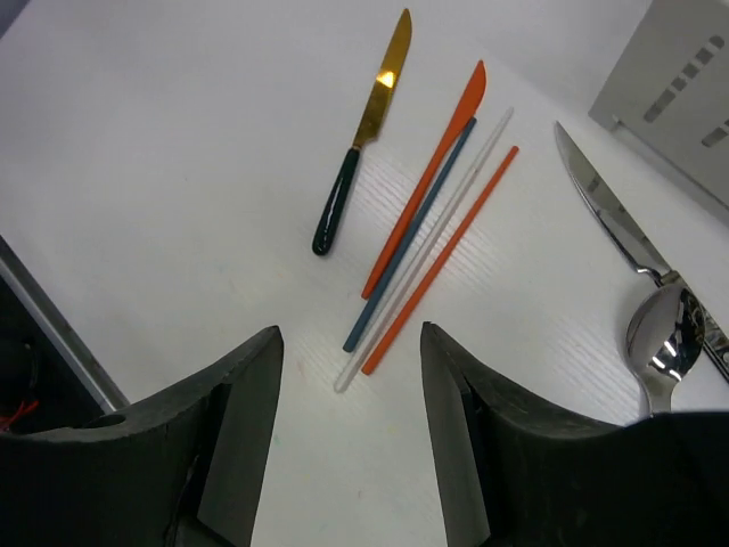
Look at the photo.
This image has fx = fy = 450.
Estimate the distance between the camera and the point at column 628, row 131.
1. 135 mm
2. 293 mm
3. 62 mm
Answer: 2.
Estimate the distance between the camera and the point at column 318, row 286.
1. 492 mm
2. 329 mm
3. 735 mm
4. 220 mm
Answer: 2.
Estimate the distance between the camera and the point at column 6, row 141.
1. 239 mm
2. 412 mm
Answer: 2.
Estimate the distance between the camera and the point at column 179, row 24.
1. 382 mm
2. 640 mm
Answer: 1.
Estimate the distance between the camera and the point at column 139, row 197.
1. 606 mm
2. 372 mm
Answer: 2.
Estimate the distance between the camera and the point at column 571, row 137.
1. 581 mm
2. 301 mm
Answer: 2.
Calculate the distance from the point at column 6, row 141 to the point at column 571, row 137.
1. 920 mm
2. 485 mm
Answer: 2.
